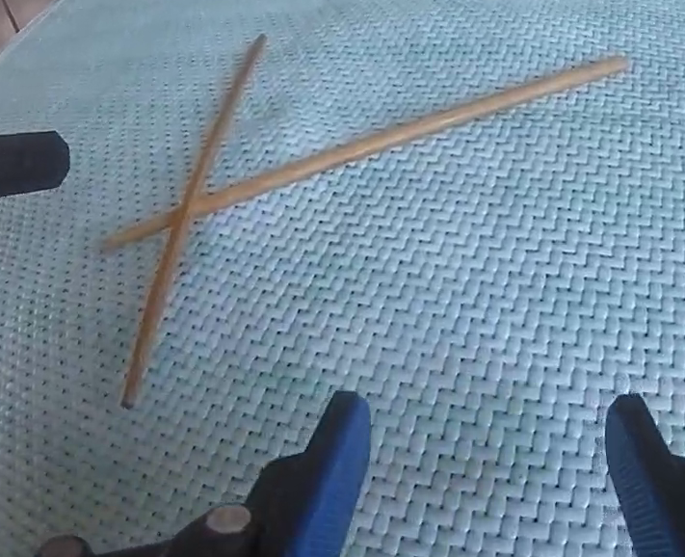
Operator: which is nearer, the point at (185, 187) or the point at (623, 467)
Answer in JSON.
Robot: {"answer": "point at (623, 467)"}
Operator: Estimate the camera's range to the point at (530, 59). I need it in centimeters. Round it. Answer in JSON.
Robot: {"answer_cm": 25}
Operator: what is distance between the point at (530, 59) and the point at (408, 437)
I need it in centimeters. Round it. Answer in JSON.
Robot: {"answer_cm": 18}
